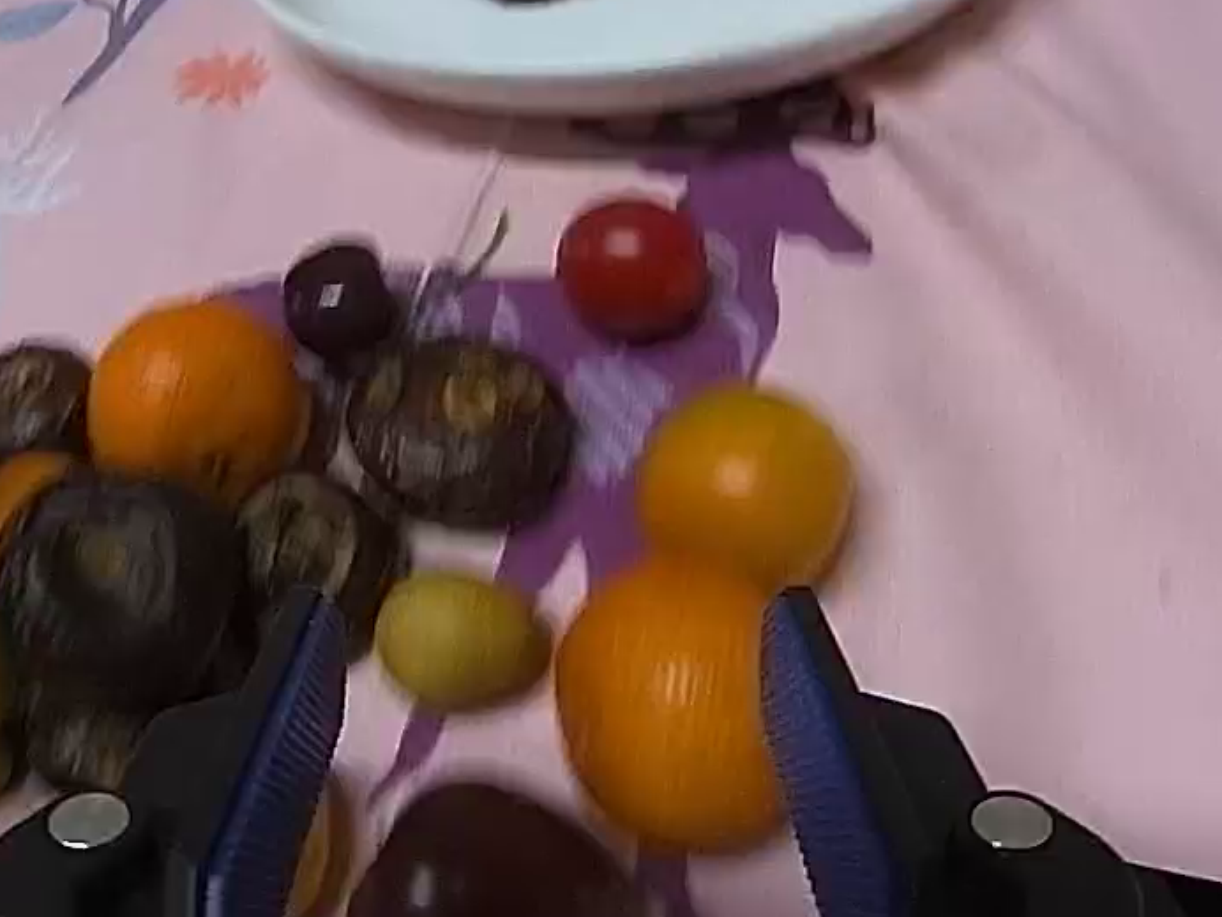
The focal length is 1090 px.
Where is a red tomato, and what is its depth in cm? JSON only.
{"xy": [631, 269], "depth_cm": 22.2}
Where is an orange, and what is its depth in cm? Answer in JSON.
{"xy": [670, 702], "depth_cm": 14.2}
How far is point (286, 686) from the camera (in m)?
0.098
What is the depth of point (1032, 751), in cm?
15.7
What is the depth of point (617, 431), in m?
0.219
